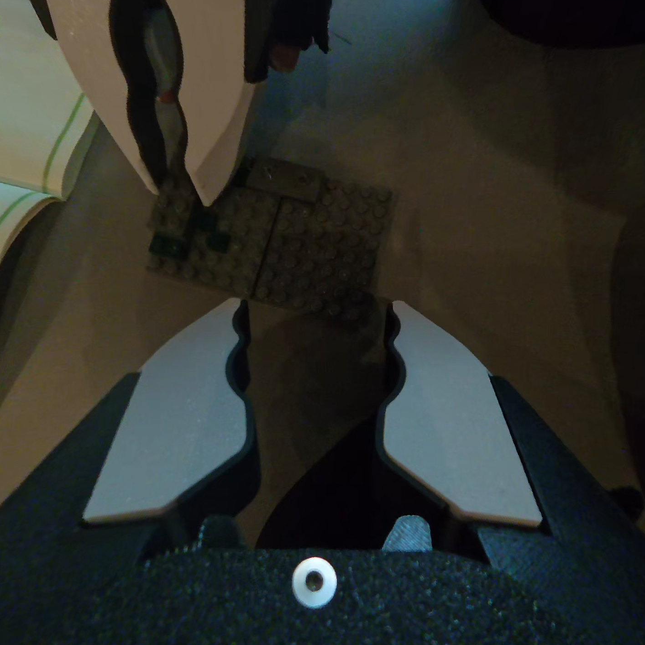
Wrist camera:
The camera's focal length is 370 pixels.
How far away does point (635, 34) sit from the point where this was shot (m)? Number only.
0.178
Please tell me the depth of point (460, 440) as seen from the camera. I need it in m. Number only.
0.074
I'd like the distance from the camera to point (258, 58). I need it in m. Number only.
0.114
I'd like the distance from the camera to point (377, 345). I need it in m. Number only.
0.160
